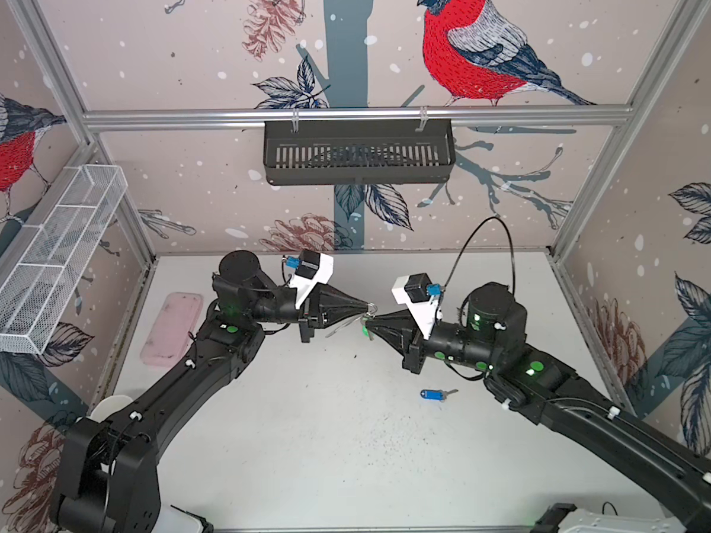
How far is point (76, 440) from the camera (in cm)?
43.9
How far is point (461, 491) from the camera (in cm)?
83.0
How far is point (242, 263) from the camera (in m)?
0.608
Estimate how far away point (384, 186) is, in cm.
114.5
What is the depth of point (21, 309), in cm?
72.9
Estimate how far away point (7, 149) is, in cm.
78.2
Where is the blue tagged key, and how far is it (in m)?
(438, 395), 0.950 m
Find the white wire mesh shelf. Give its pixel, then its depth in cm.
(54, 262), 80.4 cm
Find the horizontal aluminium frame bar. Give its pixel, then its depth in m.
(582, 112), 0.954 m
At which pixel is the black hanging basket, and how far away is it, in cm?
(362, 152), 108.8 cm
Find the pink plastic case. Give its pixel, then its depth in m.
(170, 333), 1.070 m
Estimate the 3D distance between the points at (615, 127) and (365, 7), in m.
0.623
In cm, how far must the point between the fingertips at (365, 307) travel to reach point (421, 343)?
10.7
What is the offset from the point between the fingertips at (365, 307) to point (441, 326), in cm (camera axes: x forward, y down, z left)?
-4.4, 2.7, -10.6
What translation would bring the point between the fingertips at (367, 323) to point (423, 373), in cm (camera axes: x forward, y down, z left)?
-4.1, 7.4, -8.2
